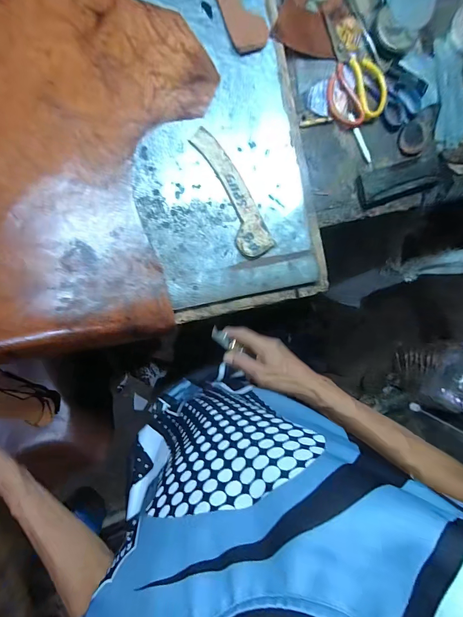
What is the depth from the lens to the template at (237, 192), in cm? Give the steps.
Edge pixels: (198, 129), (261, 256)
True size parallel to the image plane ≈ 22.6 cm
Apparent size = √((261 − 198)² + (256 − 129)²) = 142 px
Focal length ≈ 310 px
Depth = focal length × true size / apparent size = 310 × 22.6 / 142 = 49.3 cm
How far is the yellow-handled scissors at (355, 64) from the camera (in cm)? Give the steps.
Edge pixels: (350, 14), (352, 128)
True size parallel to the image plane ≈ 19.2 cm
Apparent size = √((352 − 350)² + (128 − 14)²) = 114 px
Depth = focal length × true size / apparent size = 310 × 19.2 / 114 = 52.2 cm
